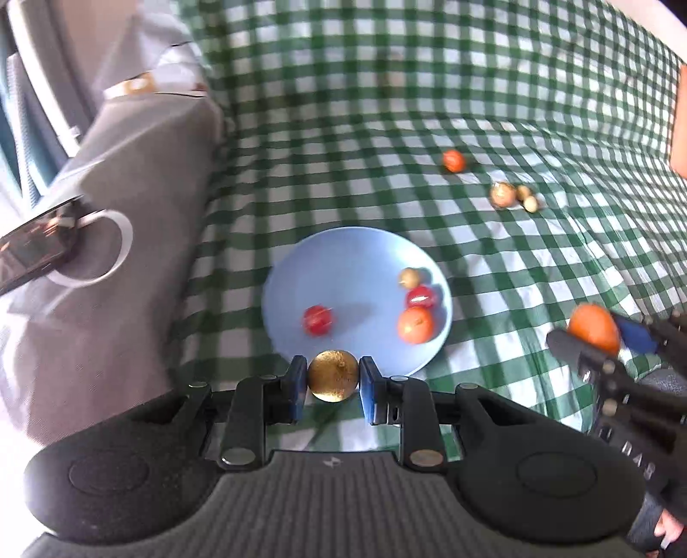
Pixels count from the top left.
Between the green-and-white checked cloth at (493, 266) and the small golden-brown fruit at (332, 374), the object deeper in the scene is the green-and-white checked cloth.
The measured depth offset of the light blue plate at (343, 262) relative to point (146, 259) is 0.106 m.
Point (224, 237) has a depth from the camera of 0.400 m.
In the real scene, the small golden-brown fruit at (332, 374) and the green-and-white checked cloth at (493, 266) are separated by 0.322 m, point to point.
